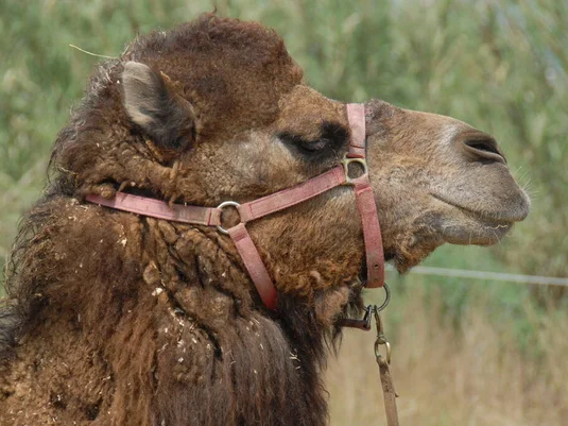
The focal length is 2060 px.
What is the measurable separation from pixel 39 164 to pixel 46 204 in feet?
38.0

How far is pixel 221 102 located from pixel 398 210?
0.86m

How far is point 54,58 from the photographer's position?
72.5 feet

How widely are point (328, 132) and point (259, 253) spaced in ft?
2.12

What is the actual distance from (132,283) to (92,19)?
14706mm

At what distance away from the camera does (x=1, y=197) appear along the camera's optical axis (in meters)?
17.0

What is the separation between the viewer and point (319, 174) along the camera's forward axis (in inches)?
311

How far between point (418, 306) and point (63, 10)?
5.70 m

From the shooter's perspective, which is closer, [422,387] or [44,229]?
[44,229]

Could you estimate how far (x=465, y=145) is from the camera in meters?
8.08

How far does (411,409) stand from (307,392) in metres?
7.82

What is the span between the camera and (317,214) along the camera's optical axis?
25.7ft

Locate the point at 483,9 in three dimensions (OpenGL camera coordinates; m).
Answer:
(2.14, 2.18, -22.04)

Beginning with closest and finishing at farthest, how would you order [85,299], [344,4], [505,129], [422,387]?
[85,299] → [422,387] → [505,129] → [344,4]

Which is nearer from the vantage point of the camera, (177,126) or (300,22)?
(177,126)

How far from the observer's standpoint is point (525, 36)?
20.3 metres

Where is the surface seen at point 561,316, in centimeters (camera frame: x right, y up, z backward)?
(224, -83, -1661)

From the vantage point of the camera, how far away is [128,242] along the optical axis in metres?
7.30

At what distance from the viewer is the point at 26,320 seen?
24.4 feet

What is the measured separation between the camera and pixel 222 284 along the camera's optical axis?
743cm

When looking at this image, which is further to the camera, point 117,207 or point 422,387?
point 422,387

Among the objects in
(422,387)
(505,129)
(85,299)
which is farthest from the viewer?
(505,129)

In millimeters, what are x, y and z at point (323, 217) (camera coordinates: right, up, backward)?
(150, -16, -7847)
